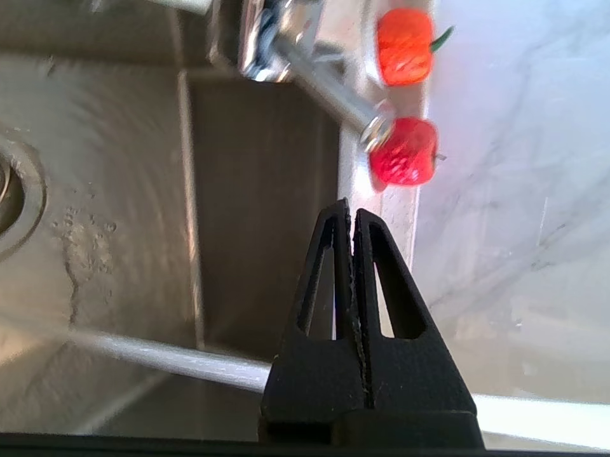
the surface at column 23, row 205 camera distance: 35.4 centimeters
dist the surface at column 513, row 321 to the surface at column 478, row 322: 4.2 centimeters
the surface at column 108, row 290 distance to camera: 44.1 centimeters
